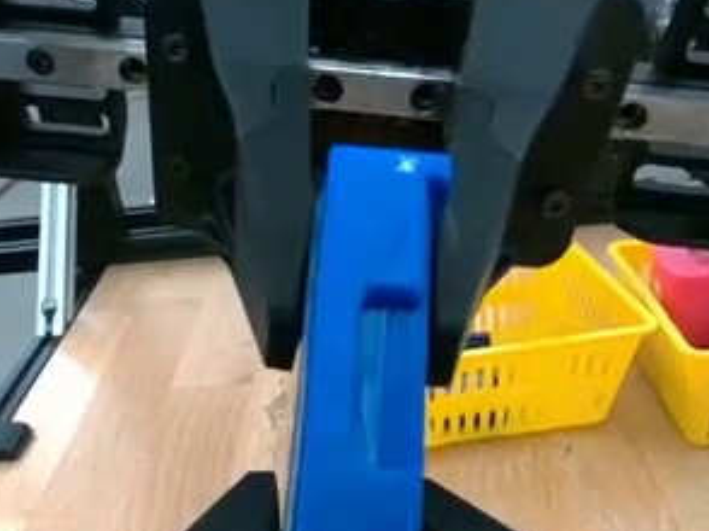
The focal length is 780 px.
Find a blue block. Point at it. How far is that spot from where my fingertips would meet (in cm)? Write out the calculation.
Where the fingertips would meet: pixel (331, 502), depth ≈ 10.9 cm
Blue block: pixel (355, 496), depth ≈ 8.4 cm
Forward = object depth − fingertip depth = 8.4 − 10.9 = -2.5 cm
Right of the fingertips ≈ 0.0 cm
Down from the fingertips ≈ -0.5 cm
Straight-line distance = √(forward² + right² + down²) = √((-2.5)² + 0.0² + (-0.5)²) = 2.5 cm
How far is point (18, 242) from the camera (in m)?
0.63
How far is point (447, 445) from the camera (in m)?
0.37
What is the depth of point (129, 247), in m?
0.60
